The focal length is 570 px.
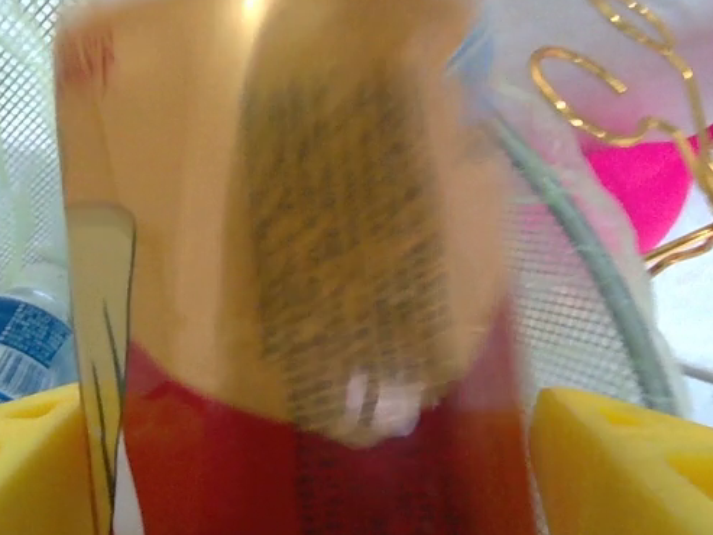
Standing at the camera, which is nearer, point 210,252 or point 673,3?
point 210,252

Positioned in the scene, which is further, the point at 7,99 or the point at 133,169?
the point at 7,99

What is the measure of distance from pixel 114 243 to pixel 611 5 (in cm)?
33.3

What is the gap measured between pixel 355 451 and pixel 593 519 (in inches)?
1.42

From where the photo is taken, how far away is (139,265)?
71 mm

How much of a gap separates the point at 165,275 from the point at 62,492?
36 mm

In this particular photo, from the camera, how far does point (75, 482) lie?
8.6cm

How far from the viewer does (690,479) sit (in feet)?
0.24

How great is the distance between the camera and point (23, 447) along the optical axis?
0.07m

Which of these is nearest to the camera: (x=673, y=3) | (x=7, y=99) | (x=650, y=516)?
(x=650, y=516)

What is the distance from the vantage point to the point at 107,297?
0.235 feet

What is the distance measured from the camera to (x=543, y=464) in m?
0.10

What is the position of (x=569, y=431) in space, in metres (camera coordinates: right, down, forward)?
(0.032, 0.024, 0.088)

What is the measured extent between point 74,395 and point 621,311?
15.9 cm

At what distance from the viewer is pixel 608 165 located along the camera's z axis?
381 millimetres

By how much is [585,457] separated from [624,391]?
0.10 metres

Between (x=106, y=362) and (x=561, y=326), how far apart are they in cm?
15.8

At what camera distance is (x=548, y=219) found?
0.655 ft

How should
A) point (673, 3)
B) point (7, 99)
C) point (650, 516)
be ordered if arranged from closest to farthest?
1. point (650, 516)
2. point (7, 99)
3. point (673, 3)

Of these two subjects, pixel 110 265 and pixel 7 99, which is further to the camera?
pixel 7 99

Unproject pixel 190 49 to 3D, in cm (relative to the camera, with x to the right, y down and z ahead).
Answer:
(-2.2, -2.9, 7.3)

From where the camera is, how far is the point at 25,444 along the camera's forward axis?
71 mm

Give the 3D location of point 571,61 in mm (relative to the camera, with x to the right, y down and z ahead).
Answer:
(132, -126, 347)
